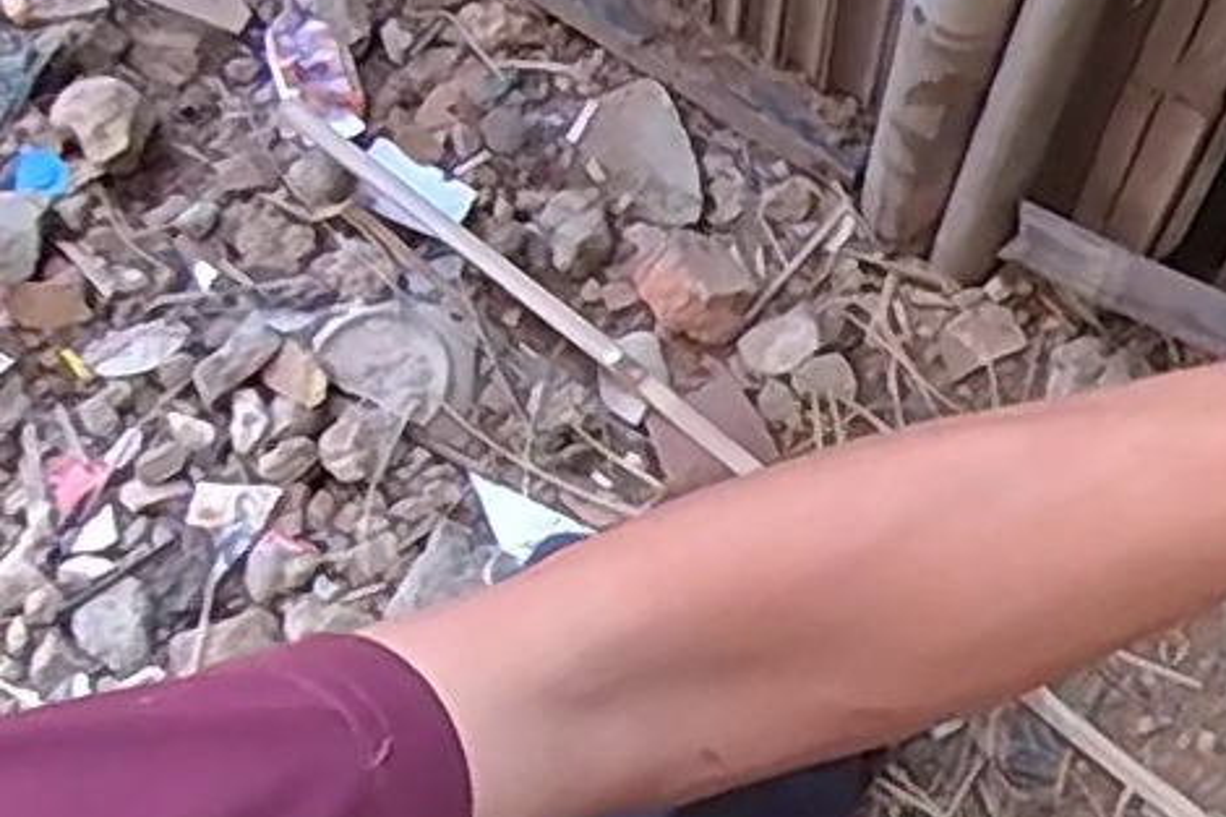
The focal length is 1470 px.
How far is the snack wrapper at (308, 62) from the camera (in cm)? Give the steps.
Endpoints: (297, 2), (342, 137)
Physical span ≈ 12.0 cm
Apparent span = √((342 - 297)² + (137 - 2)²) = 142 px
Distance = focal length · physical span / apparent span = 1470 · 12.0 / 142 = 124.2 cm
